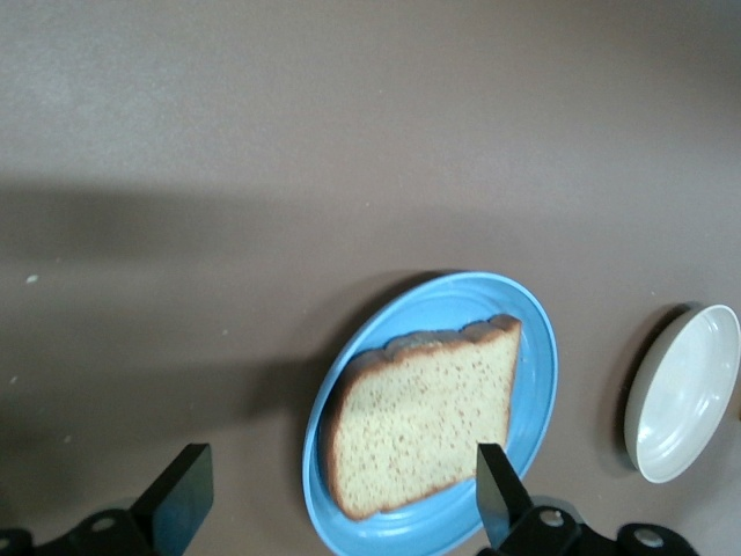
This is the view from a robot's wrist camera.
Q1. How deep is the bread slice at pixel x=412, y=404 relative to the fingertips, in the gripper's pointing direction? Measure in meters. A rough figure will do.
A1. 0.10m along the approach axis.

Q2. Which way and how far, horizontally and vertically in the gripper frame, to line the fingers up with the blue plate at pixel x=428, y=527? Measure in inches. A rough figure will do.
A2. Aligning the claw with the blue plate at pixel x=428, y=527 in the gripper frame takes 2in right and 5in down.

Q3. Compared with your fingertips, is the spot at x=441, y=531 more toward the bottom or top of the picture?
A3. The spot at x=441, y=531 is closer to the bottom edge than the fingertips.

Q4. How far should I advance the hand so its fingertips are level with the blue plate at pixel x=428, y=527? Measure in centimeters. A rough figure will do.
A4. Roughly 14cm.

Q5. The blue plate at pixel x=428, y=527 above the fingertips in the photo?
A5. No.

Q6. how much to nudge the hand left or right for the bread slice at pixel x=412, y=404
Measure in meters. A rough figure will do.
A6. Estimate: 0.03m right.

